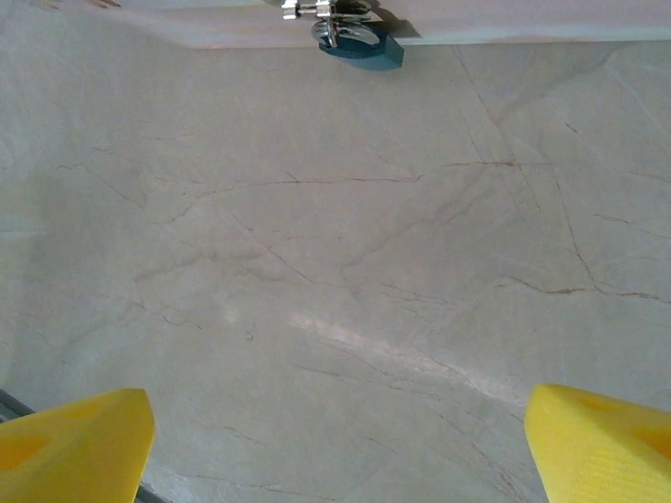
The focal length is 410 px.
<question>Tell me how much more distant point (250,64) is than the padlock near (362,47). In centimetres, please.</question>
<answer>About 6.8 centimeters further away.</answer>
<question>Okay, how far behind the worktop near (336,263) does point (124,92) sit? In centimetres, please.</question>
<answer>by 4.1 centimeters</answer>
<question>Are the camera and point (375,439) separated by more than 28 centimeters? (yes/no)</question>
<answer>no</answer>
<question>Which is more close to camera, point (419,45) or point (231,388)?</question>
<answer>point (419,45)</answer>
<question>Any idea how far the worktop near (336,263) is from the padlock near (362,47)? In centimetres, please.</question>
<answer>Around 9.9 centimeters.</answer>
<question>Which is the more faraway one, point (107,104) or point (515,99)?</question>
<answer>Point (107,104) lies farther out.</answer>
